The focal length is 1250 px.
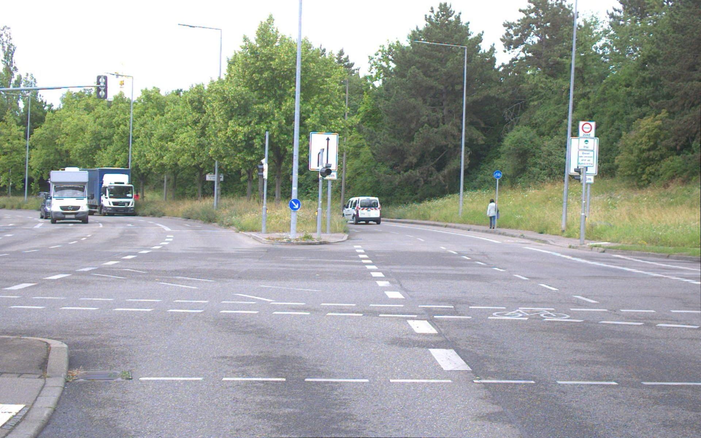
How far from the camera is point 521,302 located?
1890 cm

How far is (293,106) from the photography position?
61579 millimetres

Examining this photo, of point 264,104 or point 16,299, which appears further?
point 264,104

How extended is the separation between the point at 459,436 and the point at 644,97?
72.1m

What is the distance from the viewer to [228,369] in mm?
10870

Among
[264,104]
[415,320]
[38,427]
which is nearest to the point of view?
[38,427]

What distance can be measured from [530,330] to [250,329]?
3271mm

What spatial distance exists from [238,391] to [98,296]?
949 cm

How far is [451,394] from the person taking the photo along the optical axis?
32.1ft

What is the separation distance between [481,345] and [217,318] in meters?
3.90

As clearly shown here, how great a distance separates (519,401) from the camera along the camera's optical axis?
9.34 metres

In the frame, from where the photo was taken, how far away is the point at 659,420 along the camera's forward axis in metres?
8.69

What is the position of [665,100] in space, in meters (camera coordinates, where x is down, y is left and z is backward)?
(-6.52, -18.31, -72.19)

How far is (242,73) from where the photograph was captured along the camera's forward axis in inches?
2770

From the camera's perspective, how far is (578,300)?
19817 millimetres

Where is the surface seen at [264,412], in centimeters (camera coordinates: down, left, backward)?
(138, 59, -876)

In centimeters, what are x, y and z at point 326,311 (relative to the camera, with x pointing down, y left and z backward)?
(129, 29, -1680)

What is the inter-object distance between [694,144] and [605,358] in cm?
6242

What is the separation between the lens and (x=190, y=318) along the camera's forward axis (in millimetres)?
15435

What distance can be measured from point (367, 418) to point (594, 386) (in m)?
2.46

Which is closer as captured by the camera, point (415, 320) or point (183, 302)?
point (415, 320)

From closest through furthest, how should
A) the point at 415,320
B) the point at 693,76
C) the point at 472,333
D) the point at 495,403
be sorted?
the point at 495,403, the point at 472,333, the point at 415,320, the point at 693,76

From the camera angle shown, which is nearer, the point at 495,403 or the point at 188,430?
the point at 188,430
